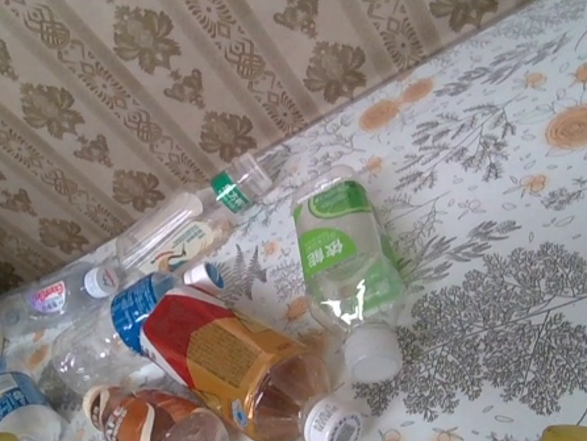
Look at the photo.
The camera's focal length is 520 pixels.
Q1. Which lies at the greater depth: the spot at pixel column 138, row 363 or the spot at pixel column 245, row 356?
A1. the spot at pixel column 138, row 363

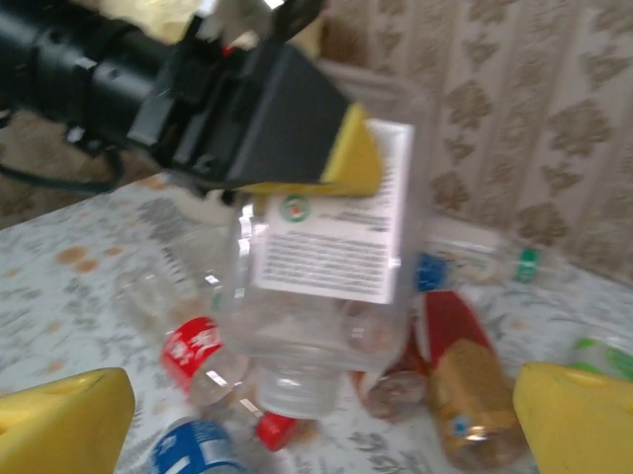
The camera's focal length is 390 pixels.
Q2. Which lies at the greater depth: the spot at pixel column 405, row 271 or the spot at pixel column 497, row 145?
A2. the spot at pixel column 497, row 145

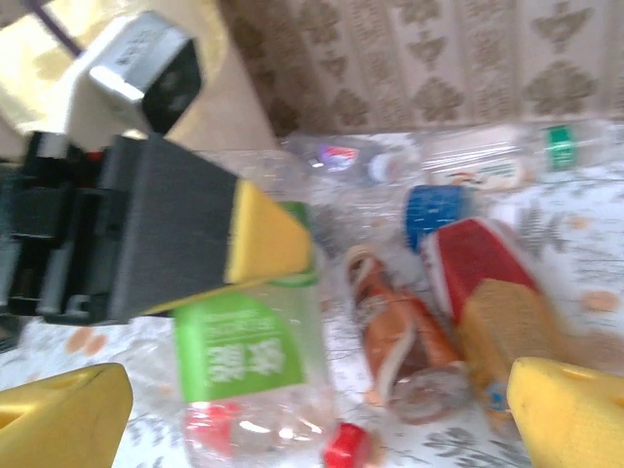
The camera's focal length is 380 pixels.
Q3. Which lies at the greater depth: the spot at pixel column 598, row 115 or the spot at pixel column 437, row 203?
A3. the spot at pixel column 598, row 115

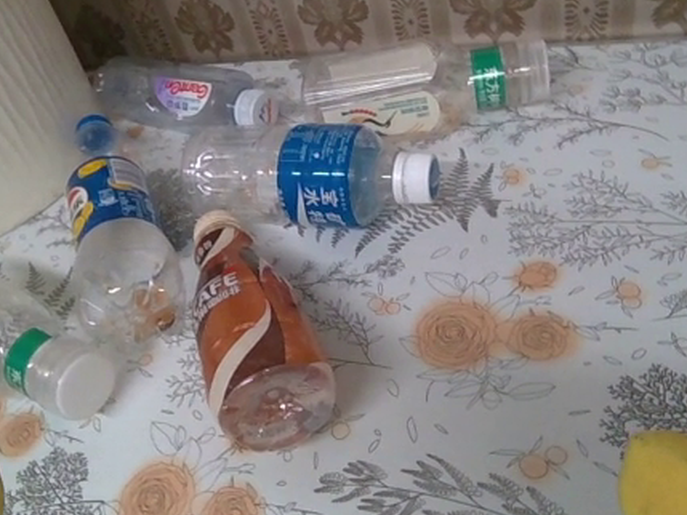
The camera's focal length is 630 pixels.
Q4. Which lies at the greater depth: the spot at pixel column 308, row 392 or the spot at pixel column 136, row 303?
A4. the spot at pixel column 136, row 303

